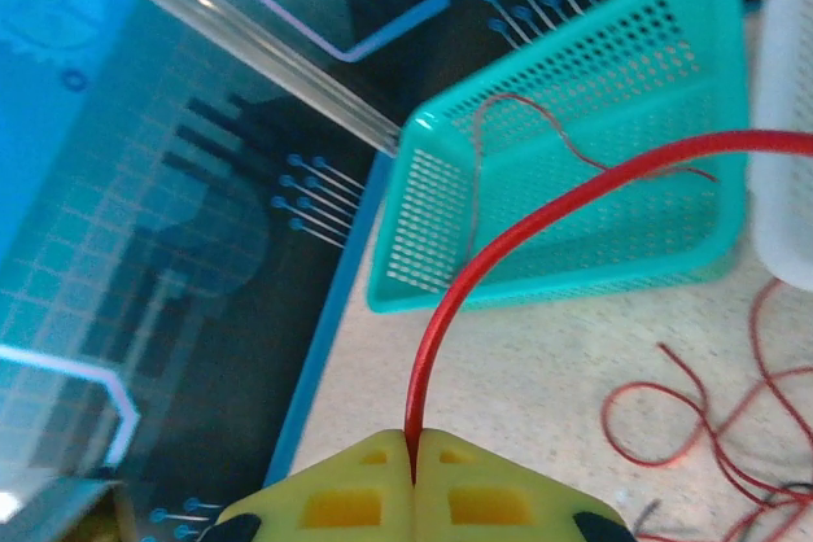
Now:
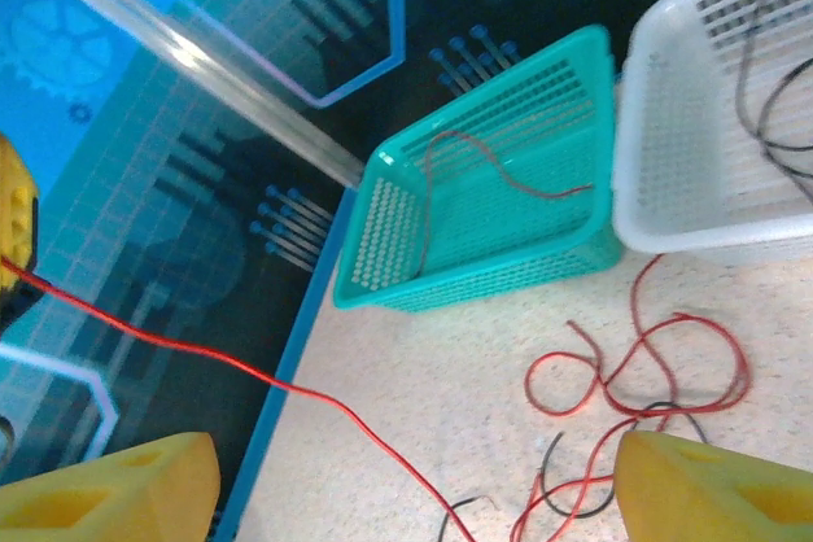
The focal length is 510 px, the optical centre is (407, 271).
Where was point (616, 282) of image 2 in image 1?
[727, 297]
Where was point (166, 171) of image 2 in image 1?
[176, 144]
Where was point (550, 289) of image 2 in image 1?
[634, 298]
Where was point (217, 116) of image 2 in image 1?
[230, 76]
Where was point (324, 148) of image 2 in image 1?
[353, 108]
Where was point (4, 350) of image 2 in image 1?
[7, 353]
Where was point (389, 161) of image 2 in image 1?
[430, 127]
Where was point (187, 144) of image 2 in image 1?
[197, 111]
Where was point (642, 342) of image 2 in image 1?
[768, 386]
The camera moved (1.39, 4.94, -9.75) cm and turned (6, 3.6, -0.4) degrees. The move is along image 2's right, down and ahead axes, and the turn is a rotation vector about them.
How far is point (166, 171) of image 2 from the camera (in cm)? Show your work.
Match in image 1: (176, 144)
Lens distortion: small
Corrected for the turn = (176, 144) rotated by (-6, -3.6, 0.4) degrees = (142, 195)
Shift in x = 142 - 166 = -24 px
Pixels from centre = 142 - 407 = -265 px
Depth = (focal length · move right - pixels from centre · move ahead) / shift = (510 · 1.39 - (-265) · (-9.75)) / (-24) = (708.9 - 2583.75) / (-24) = -1874.85 / (-24) = 78.1 cm
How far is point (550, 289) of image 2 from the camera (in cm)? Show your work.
Match in image 1: (634, 298)
Lens distortion: small
Corrected for the turn = (634, 298) rotated by (-6, -3.6, 0.4) degrees = (598, 352)
Shift in y = 352 - 289 = 63 px
Pixels from centre = 352 - 271 = 81 px
Depth = (focal length · move down - pixels from centre · move ahead) / shift = (510 · 4.94 - 81 · (-9.75)) / 63 = (2519.4 - (-789.75)) / 63 = 3309.15 / 63 = 52.5 cm
